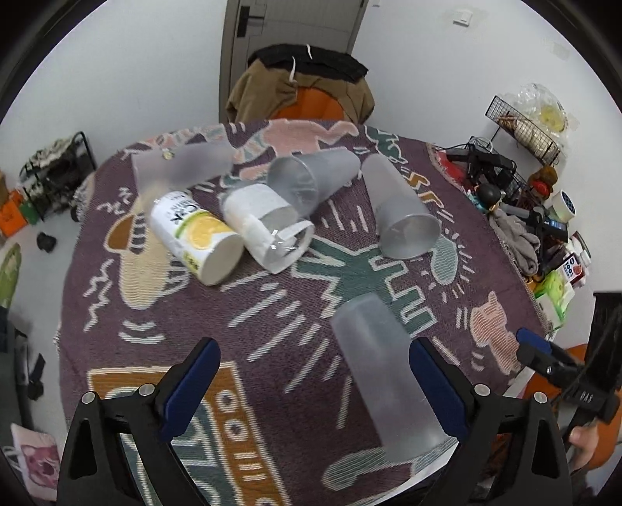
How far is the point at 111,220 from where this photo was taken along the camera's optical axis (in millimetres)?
263

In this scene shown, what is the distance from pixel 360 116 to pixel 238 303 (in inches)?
40.84

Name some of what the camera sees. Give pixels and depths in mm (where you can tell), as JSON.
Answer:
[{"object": "wire rack", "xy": [521, 129]}, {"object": "shoe rack", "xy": [54, 175]}, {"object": "purple patterned cloth", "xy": [271, 295], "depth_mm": 262}, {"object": "frosted plastic cup", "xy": [383, 377]}, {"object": "brown jacket", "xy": [269, 85], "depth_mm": 751}]

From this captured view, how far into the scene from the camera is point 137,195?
295 mm

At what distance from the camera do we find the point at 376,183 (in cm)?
34.7

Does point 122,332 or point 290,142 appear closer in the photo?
point 122,332

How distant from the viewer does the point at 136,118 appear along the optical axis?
103.7 cm

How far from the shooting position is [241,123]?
14.99 inches

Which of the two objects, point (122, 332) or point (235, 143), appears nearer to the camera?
point (122, 332)

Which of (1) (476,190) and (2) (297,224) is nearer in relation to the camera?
(2) (297,224)

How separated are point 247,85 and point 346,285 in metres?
0.921

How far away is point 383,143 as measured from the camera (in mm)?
499

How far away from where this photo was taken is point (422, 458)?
0.186 m

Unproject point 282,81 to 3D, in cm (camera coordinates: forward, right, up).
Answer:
(75.6, -12.5, 78.0)

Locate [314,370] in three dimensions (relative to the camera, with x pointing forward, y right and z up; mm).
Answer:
(227, 2, -100)

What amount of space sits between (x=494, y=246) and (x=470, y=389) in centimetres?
47.9

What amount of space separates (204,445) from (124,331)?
0.484ft

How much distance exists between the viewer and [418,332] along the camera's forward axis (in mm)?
271
